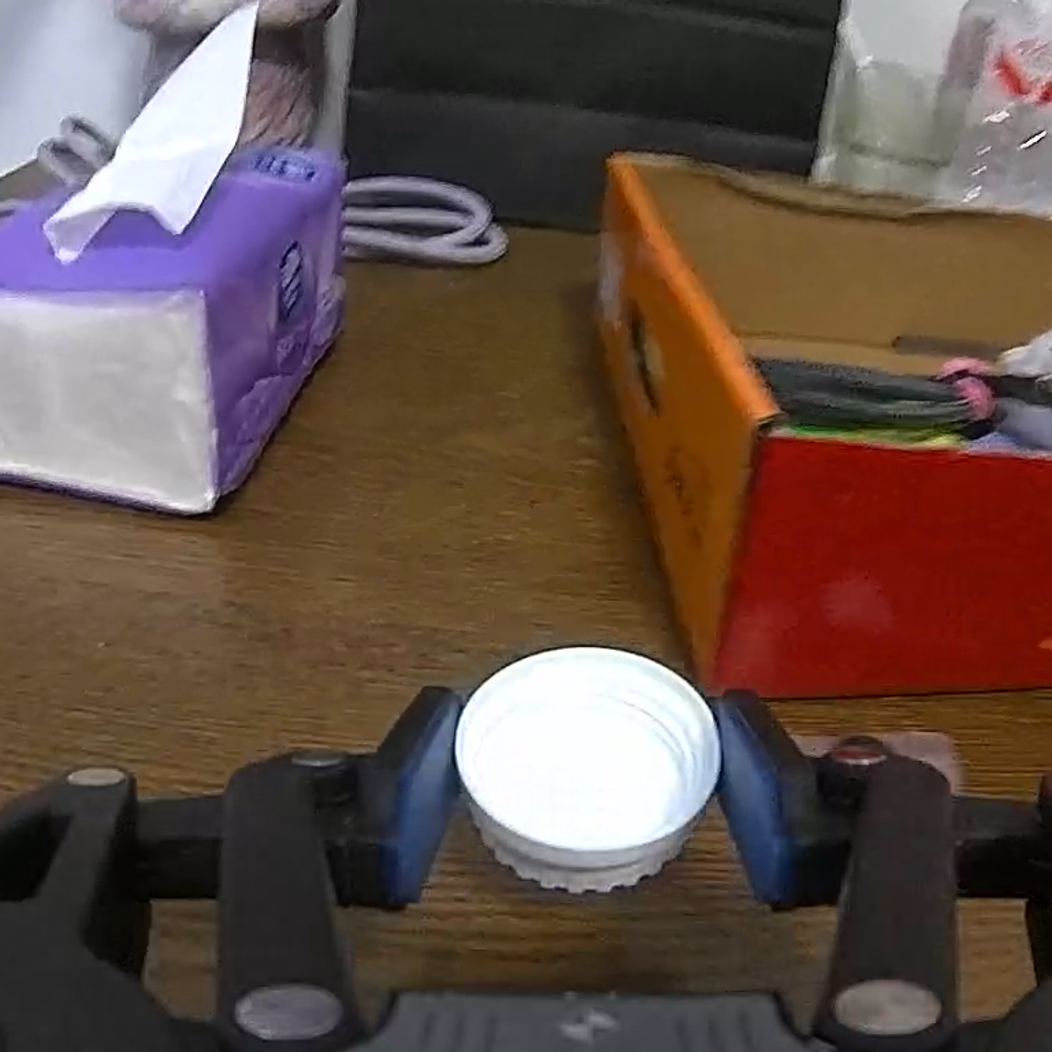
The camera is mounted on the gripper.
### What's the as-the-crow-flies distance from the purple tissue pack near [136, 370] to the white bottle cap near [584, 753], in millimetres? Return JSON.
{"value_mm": 175}

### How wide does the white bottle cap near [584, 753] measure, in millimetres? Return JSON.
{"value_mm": 34}

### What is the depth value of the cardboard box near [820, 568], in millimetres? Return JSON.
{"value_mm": 210}

